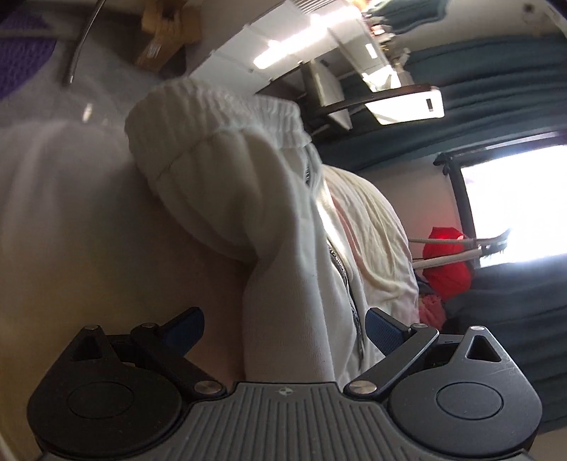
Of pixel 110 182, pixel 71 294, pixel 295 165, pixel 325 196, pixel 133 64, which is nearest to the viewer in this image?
pixel 71 294

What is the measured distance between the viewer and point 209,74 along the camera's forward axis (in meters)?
0.875

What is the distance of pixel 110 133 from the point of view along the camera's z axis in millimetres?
146

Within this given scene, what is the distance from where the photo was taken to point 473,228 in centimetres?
145.2

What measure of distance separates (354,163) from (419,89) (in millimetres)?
868

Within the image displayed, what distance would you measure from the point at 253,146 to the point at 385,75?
52.94 inches

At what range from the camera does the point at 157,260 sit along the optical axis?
0.155m

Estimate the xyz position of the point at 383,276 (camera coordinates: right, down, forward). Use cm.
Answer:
(18.8, 5.5, 48.5)

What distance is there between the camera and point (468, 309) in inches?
56.59

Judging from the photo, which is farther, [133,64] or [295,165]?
[133,64]

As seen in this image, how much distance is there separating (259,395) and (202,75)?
1.139 meters

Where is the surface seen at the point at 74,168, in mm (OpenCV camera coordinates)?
(-133, -50, 122)

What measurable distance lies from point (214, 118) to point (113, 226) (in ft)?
0.289

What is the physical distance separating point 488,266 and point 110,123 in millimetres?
1829

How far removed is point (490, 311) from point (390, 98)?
1.470 meters

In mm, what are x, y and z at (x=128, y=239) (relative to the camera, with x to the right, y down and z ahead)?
(-97, -5, 143)

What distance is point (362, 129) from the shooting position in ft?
5.298

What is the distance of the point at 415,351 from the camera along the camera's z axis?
0.250 ft

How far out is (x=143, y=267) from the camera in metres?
0.147

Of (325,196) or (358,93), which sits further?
(358,93)

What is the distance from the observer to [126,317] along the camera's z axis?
0.129 metres

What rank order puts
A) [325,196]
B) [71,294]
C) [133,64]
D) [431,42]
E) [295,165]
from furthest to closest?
1. [431,42]
2. [133,64]
3. [325,196]
4. [295,165]
5. [71,294]

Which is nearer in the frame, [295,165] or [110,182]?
[110,182]
